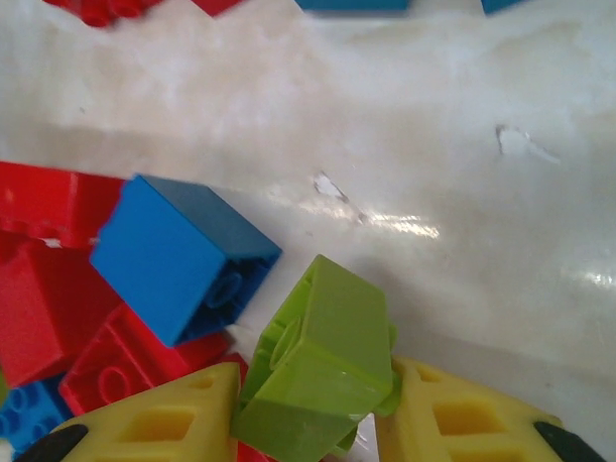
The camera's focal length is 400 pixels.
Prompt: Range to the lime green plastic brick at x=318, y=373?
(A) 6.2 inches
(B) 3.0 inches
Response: B

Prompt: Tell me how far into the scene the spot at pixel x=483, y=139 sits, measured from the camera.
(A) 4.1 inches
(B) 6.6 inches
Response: A

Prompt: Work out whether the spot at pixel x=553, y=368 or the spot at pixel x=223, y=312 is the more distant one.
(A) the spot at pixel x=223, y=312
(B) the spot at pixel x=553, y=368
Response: A

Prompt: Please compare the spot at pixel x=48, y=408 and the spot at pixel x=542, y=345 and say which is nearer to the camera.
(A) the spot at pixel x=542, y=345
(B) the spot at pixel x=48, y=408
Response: A

